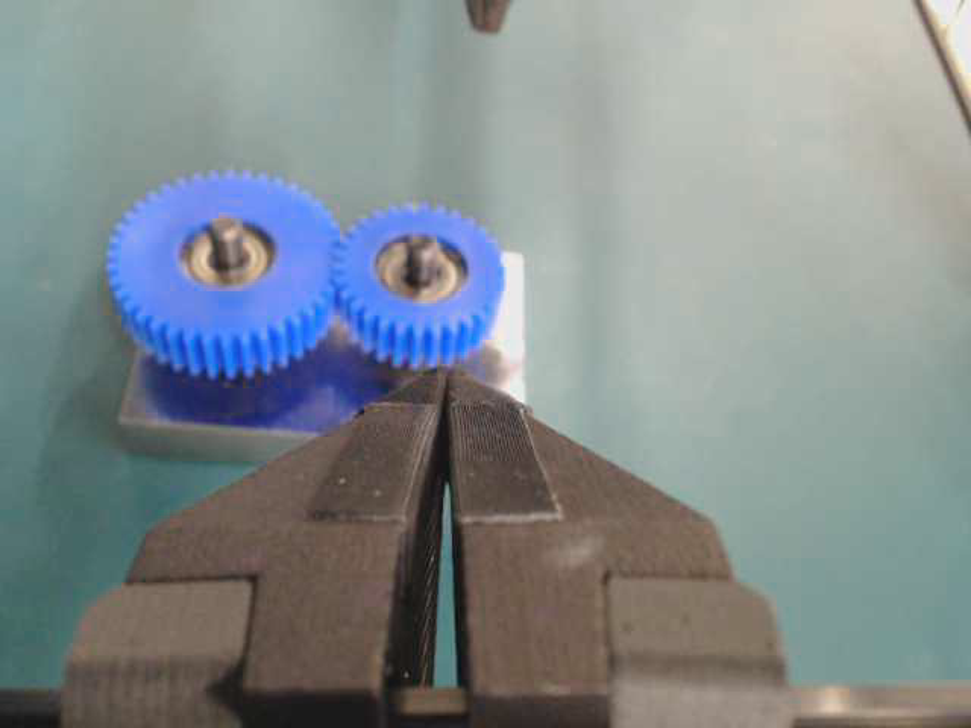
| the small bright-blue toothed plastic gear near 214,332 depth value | 326 millimeters |
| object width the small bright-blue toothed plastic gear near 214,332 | 80 millimeters |
